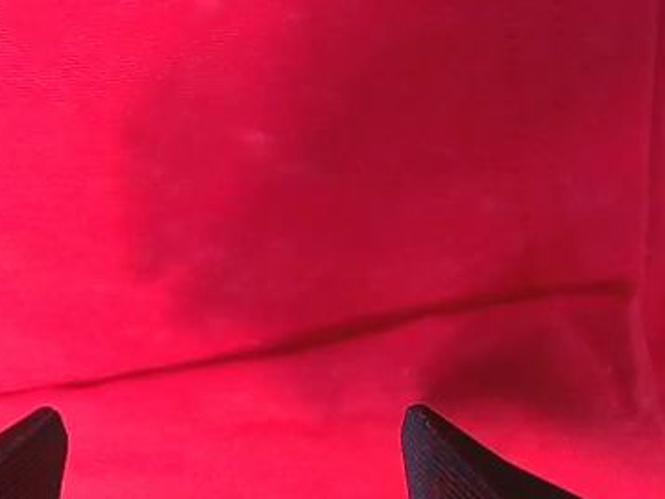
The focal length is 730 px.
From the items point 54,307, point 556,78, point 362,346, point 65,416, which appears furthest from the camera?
point 65,416

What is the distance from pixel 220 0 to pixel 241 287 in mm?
58

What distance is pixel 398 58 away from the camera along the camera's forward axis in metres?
0.121

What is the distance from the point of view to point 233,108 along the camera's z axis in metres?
0.133

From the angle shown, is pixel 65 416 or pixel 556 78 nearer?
pixel 556 78

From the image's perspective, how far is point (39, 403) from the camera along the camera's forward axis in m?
0.197

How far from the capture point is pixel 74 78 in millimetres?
137

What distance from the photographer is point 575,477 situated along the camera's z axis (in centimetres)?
15.9

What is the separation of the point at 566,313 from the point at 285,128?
61mm

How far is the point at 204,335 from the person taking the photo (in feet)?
0.541

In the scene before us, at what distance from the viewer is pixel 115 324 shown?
6.73 inches

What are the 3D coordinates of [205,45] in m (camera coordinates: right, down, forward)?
(-0.022, -0.035, 0.127)

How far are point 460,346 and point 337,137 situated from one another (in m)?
0.049

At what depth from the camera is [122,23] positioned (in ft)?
0.423

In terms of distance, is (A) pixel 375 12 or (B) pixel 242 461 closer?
(A) pixel 375 12

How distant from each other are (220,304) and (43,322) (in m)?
0.053

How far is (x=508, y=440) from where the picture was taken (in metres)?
0.158

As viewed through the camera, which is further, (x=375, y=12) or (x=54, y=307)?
(x=54, y=307)

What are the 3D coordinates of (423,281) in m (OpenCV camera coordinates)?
(0.017, 0.006, 0.142)

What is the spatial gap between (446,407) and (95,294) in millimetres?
84

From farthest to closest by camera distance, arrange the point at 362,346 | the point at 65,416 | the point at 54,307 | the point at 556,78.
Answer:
the point at 65,416, the point at 54,307, the point at 362,346, the point at 556,78

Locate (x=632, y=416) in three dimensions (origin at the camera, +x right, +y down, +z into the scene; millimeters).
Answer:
(58, 33, 145)

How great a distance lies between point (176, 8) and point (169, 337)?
0.076 m
